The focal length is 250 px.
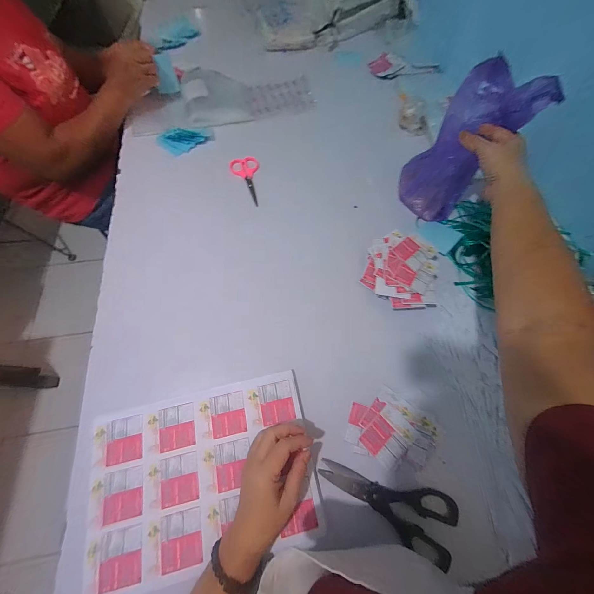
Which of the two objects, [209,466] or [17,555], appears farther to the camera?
[17,555]

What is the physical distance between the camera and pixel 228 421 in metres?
0.373

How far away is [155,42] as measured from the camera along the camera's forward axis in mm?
797

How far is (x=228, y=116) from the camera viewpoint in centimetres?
66.1

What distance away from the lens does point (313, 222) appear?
0.865 meters

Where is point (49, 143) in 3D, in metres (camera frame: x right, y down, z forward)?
(-0.547, -0.339, 0.555)

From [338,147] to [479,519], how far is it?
872mm

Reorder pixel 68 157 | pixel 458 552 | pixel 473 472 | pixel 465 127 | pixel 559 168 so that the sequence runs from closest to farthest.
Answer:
pixel 458 552
pixel 473 472
pixel 465 127
pixel 559 168
pixel 68 157

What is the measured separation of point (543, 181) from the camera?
0.560m

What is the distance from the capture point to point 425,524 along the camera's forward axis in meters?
0.336

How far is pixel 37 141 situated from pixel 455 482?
3.300 ft

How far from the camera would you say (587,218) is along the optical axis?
1.561 feet

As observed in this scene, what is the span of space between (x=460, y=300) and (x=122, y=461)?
607 millimetres

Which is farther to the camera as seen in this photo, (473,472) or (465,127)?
(465,127)

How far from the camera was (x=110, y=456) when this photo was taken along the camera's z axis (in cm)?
35.4

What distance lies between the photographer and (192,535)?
324 millimetres

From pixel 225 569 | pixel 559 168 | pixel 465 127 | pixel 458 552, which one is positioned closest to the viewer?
pixel 225 569

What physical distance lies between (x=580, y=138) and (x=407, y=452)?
69.2cm

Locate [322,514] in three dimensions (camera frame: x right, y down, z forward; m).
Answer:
(0.034, 0.294, 0.339)

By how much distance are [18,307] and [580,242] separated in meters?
2.198

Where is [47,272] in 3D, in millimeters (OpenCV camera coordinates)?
(-1337, -132, 1346)

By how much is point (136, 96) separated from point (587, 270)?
3.502 ft
